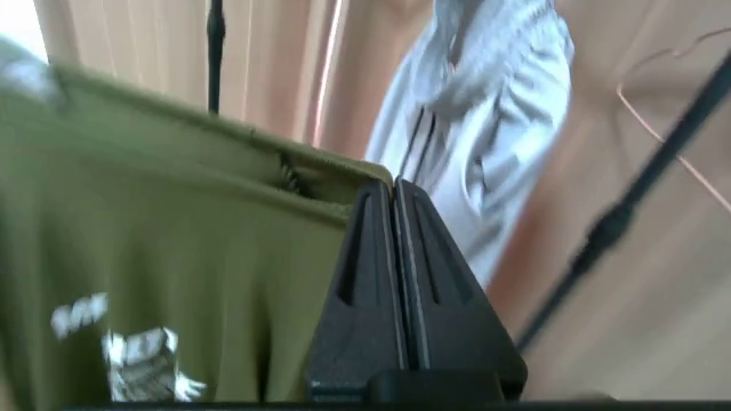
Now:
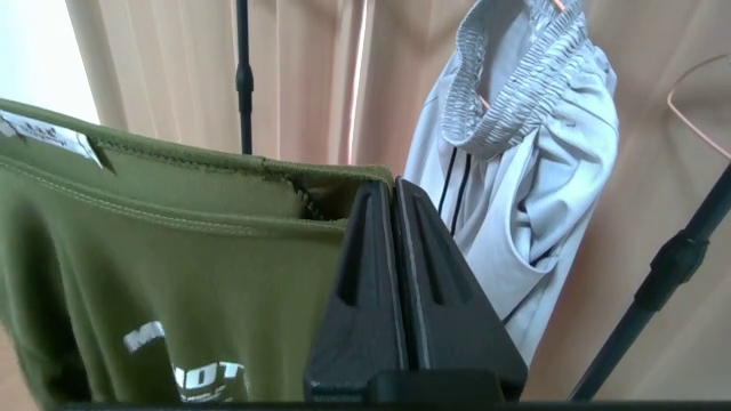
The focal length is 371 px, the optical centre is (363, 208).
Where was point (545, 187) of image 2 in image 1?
[500, 145]
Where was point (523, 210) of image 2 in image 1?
[479, 166]
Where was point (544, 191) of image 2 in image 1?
[498, 148]
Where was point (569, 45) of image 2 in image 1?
[536, 10]
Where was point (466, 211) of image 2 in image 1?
[427, 172]
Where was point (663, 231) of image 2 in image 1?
[601, 210]
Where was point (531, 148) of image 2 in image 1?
[492, 108]
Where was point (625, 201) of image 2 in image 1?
[572, 181]
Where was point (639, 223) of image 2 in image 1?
[582, 202]
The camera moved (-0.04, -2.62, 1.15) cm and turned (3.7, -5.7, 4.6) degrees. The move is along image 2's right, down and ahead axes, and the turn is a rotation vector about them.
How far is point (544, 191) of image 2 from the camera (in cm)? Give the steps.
In image 1: (498, 148)
Lens distortion: small
Corrected for the turn = (498, 148) rotated by (-3.7, 5.7, -4.6) degrees = (535, 158)
Disparity in y = 158 - 191 = -33 px
Pixels from centre = 158 - 208 = -50 px
Depth = (focal length × move down - pixels from centre × move ahead) / disparity = (371 × (-2.62) - (-50) × 1.15) / (-33) = (-972.02 - (-57.5)) / (-33) = -914.52 / (-33) = 27.7 cm
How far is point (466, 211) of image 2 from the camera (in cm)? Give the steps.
In image 1: (427, 172)
Lens distortion: small
Corrected for the turn = (427, 172) rotated by (-3.7, 5.7, -4.6) degrees = (463, 189)
Disparity in y = 189 - 211 = -22 px
Pixels from centre = 189 - 208 = -19 px
Depth = (focal length × move down - pixels from centre × move ahead) / disparity = (371 × (-2.62) - (-19) × 1.15) / (-22) = (-972.02 - (-21.85)) / (-22) = -950.17 / (-22) = 43.2 cm
